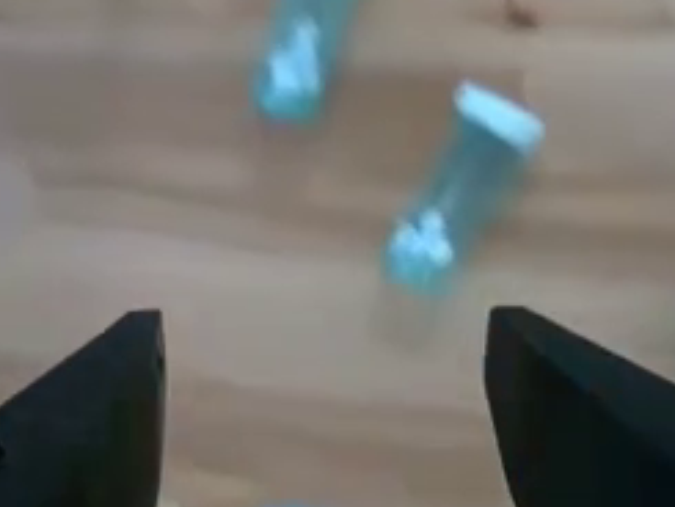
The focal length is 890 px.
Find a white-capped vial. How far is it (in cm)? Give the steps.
Pixel: (497, 130)
Opposite edges: (413, 288), (506, 100)
Apparent size = √((506 − 413)² + (288 − 100)²) = 210 px
True size ≈ 6.8 cm
Distance from the camera = focal length × true size / apparent size = 890 × 6.8 / 210 = 28.8 cm
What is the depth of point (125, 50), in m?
0.311
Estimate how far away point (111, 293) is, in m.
0.325
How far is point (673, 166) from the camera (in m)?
0.275
